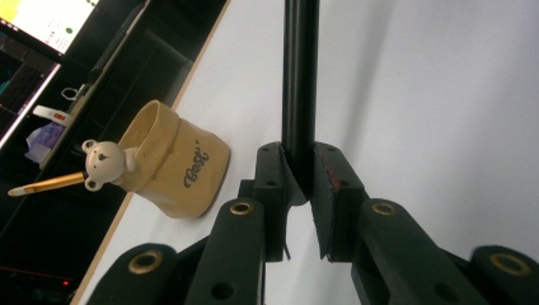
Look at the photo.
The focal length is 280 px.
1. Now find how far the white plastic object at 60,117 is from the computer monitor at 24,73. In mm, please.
about 449 millimeters
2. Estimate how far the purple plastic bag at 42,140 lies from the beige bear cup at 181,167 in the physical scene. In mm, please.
about 1116 millimeters
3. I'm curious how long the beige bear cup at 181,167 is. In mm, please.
about 101 millimeters
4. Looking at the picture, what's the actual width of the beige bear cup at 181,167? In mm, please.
about 70 millimeters
